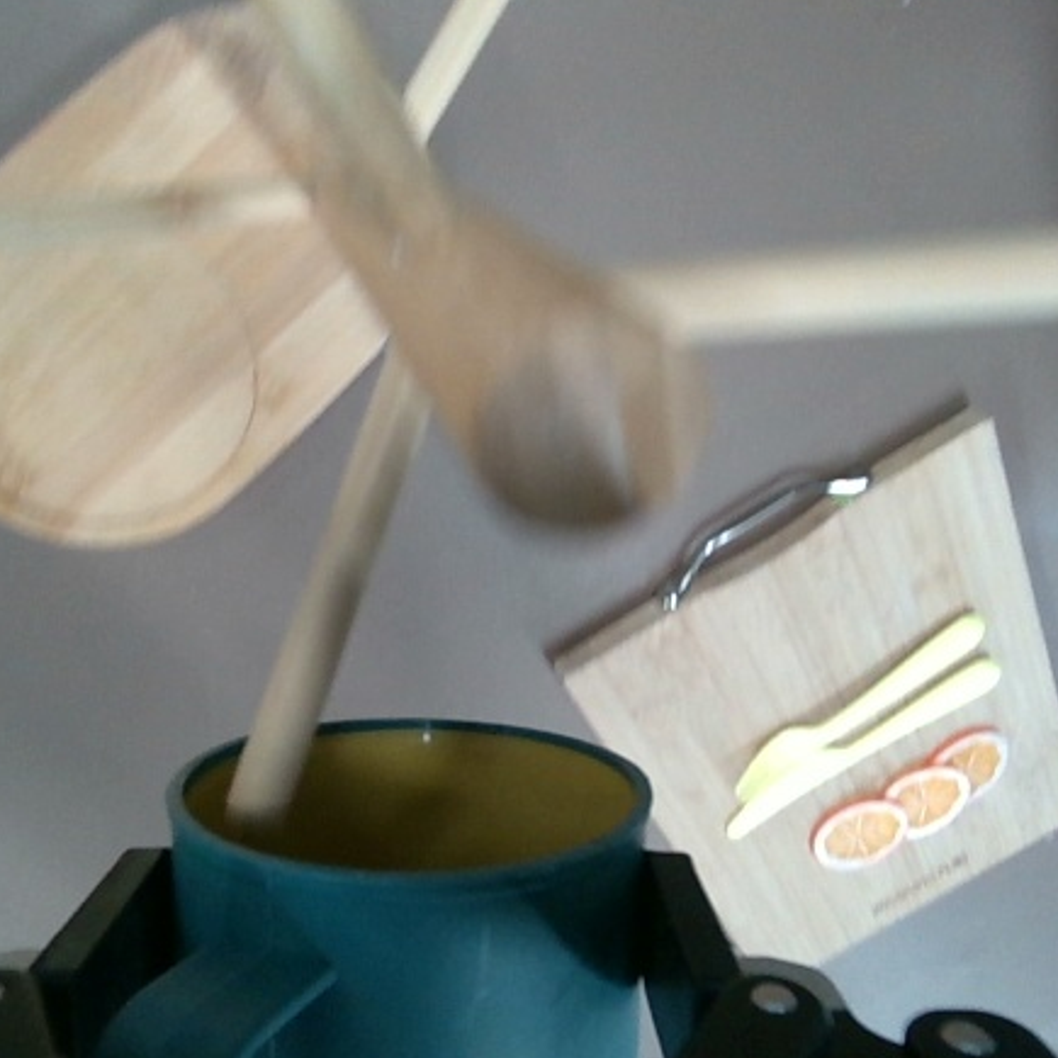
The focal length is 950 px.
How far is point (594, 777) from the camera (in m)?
0.168
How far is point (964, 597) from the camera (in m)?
0.493
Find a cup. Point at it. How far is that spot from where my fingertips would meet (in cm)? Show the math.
Where the fingertips would meet: pixel (405, 919), depth: about 16.4 cm
Cup: pixel (404, 964), depth: about 11.8 cm
Forward = object depth - fingertip depth = 11.8 - 16.4 = -4.6 cm
Right of the fingertips: about 0.3 cm
Down from the fingertips: about -1.2 cm
Distance = sqrt(forward^2 + right^2 + down^2) = sqrt((-4.6)^2 + 0.3^2 + (-1.2)^2) = 4.8 cm
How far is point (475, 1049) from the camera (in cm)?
12.2
